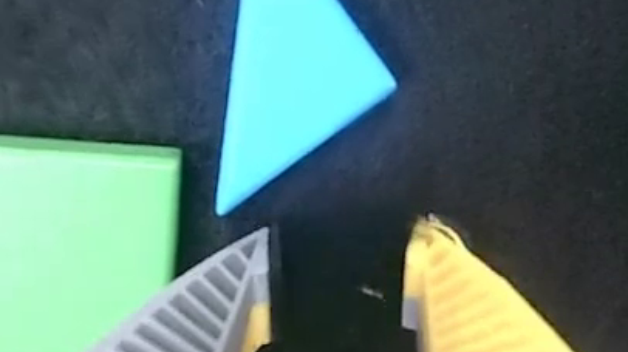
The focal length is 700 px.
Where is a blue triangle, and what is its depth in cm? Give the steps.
Pixel: (308, 74)
Endpoints: (234, 54), (391, 73)
Size in the image = √((391 - 234)² + (73 - 54)²) = 158 px
Physical size ≈ 2.4 cm
Distance = focal length · physical size / size in the image = 700 · 2.4 / 158 = 10.6 cm
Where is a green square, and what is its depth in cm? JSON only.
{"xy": [58, 229], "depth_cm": 10.8}
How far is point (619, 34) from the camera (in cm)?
11.5
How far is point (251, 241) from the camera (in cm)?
11.3
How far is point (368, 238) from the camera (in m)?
0.12
